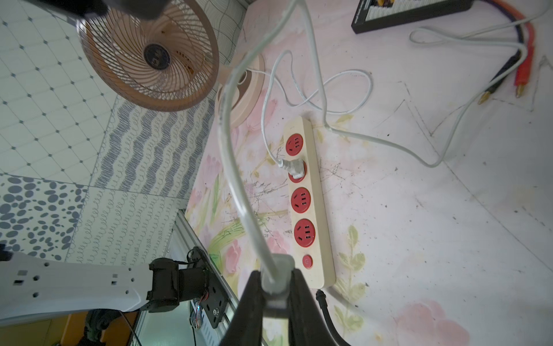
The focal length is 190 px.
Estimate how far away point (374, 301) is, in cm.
22.9
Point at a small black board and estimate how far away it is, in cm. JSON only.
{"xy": [410, 11], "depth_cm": 25.5}
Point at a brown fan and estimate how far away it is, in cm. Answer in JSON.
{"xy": [149, 57], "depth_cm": 37.4}
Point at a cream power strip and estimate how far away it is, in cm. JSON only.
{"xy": [317, 209], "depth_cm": 28.4}
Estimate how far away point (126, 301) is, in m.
0.337
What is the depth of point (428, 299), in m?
0.198
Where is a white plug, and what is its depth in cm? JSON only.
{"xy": [295, 166], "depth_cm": 29.1}
